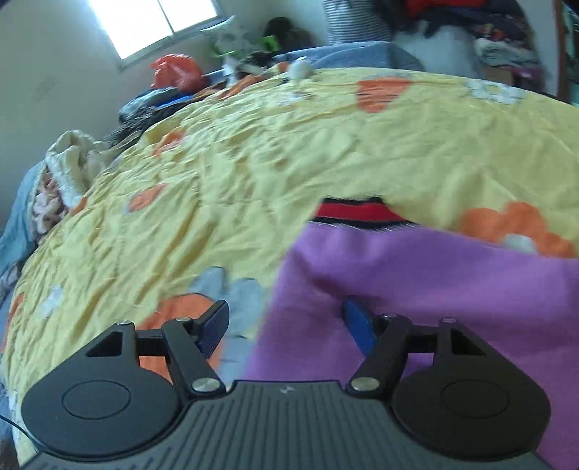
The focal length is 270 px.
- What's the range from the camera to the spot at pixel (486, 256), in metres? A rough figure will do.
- ~0.13 metres
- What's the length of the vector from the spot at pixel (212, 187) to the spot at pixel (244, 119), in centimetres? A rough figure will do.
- ~19 centimetres
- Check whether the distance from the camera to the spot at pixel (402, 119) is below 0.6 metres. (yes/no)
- Yes
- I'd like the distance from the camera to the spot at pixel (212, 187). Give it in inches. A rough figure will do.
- ~12 inches
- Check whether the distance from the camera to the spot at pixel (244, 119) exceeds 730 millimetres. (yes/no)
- No
